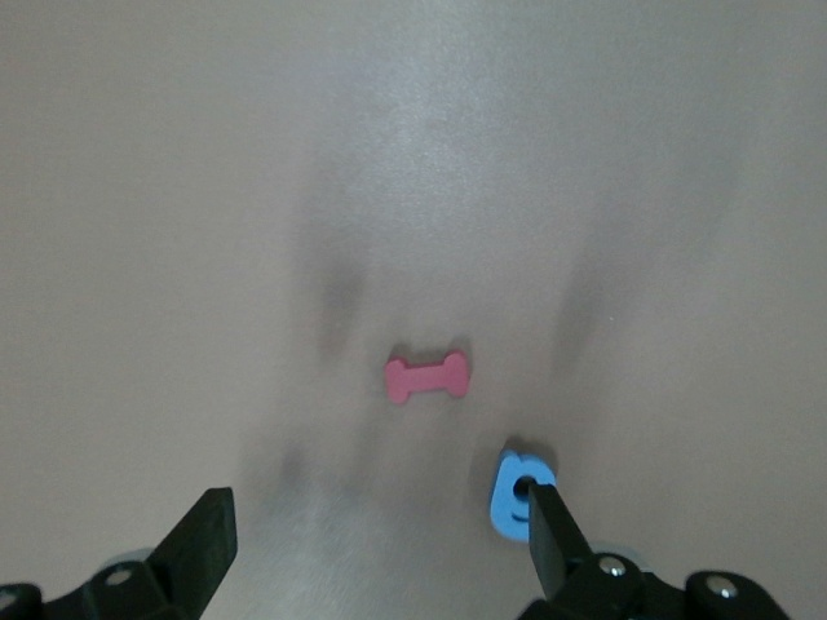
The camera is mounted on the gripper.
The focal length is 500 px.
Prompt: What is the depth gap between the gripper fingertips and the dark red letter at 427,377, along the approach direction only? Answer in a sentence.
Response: Along the tool axis, the dark red letter at 427,377 sits beyond the tool tip by 0.04 metres.

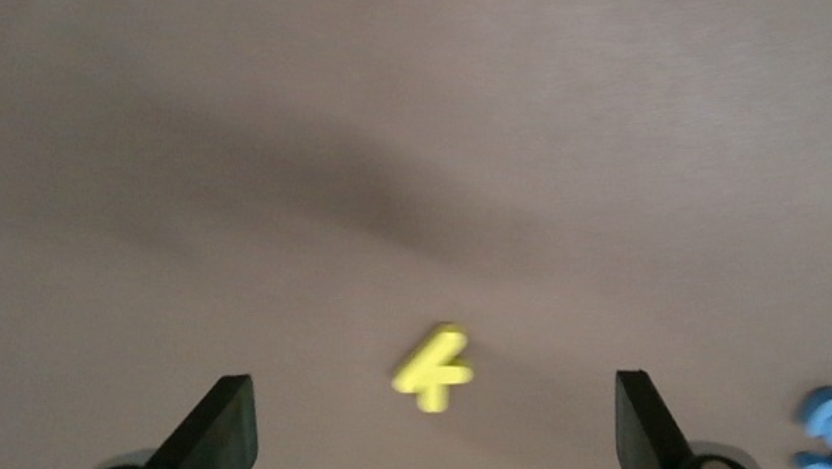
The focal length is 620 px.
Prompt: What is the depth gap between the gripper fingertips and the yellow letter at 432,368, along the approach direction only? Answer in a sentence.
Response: Along the tool axis, the yellow letter at 432,368 sits beyond the tool tip by 0.08 metres.

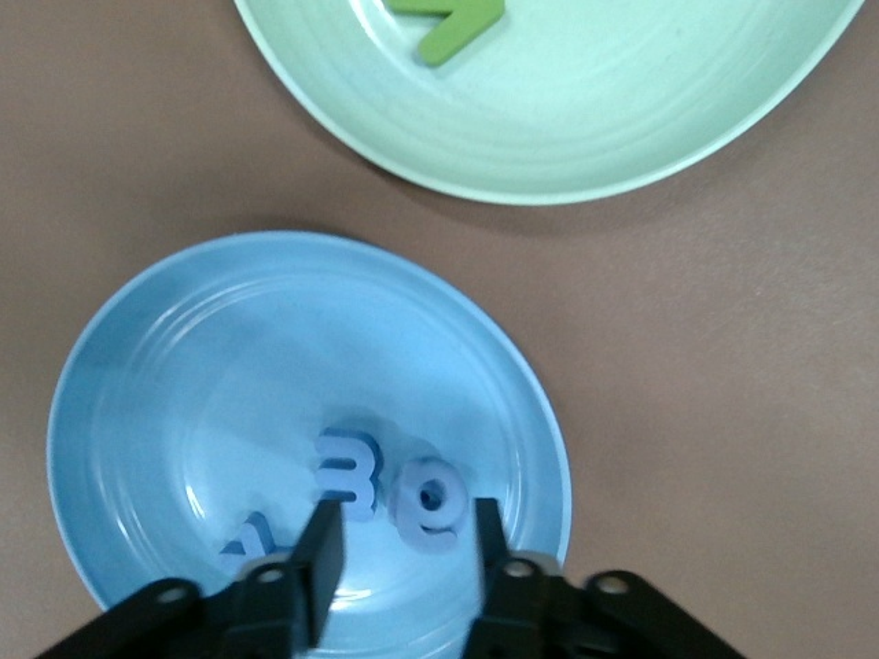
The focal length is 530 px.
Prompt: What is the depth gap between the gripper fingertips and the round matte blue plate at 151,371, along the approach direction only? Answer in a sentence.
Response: Along the tool axis, the round matte blue plate at 151,371 sits beyond the tool tip by 0.05 metres.

